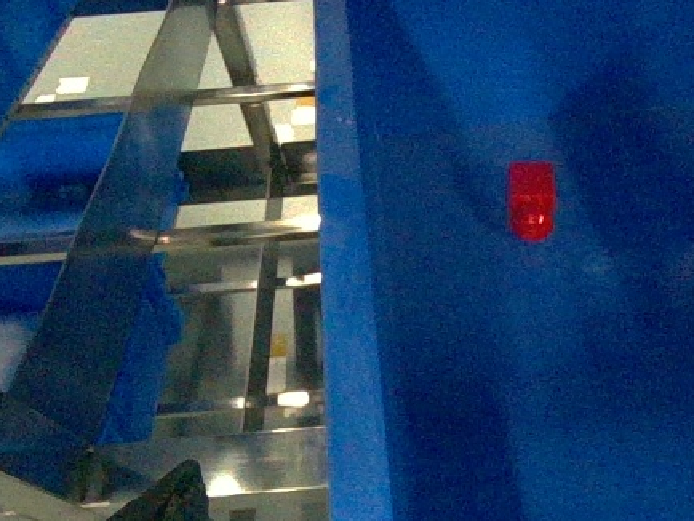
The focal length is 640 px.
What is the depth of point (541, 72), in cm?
51.9
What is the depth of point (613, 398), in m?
0.386
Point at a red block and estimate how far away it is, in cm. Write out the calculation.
Position in the image: (530, 200)
Edges: (532, 162), (532, 242)
Size in the image = 242 − 162 = 80 px
Actual size ≈ 5.9 cm
Distance = focal length × actual size ÷ size in the image = 640 × 5.9 ÷ 80 = 47.2 cm
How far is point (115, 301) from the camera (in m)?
0.466
